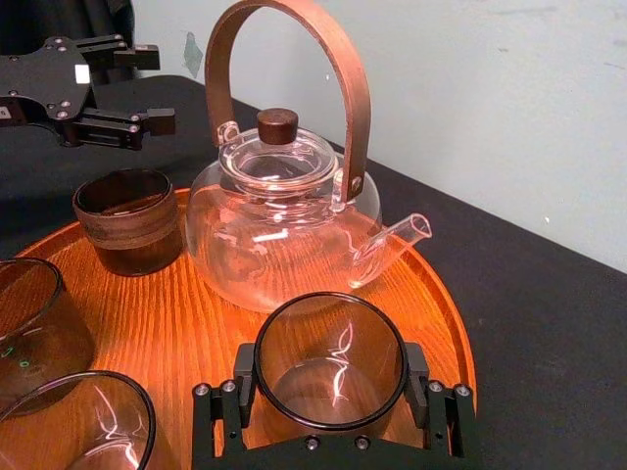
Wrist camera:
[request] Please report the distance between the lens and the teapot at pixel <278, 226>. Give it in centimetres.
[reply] 23.6
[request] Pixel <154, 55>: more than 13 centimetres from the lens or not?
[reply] yes
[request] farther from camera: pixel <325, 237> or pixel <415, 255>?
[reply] pixel <415, 255>
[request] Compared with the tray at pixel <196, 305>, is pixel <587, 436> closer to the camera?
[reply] yes
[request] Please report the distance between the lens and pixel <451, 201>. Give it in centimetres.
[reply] 40.5
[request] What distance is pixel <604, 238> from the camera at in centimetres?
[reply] 32.3
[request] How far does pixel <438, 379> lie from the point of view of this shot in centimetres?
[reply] 23.1
